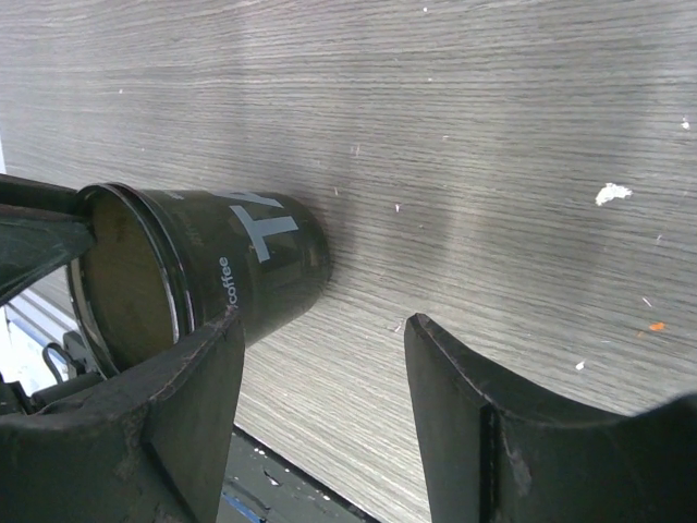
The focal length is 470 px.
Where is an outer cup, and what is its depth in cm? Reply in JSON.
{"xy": [198, 251], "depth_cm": 16.6}
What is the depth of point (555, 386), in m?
0.179
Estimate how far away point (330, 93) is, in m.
0.217
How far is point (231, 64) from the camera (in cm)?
25.5
